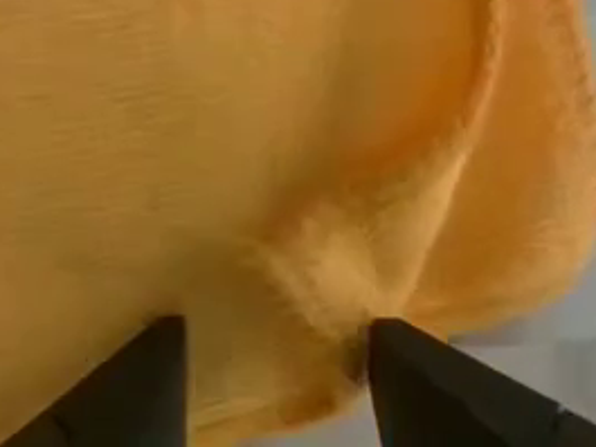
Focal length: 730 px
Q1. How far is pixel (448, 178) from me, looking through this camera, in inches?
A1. I'd estimate 4.8 in.

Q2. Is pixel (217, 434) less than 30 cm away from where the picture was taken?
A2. Yep

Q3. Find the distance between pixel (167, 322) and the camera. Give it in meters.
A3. I'd estimate 0.103 m.

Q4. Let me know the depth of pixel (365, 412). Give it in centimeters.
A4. Depth: 13.0 cm.

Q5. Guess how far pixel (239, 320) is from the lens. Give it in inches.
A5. Its depth is about 4.5 in.

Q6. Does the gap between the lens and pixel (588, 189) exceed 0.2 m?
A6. Nope

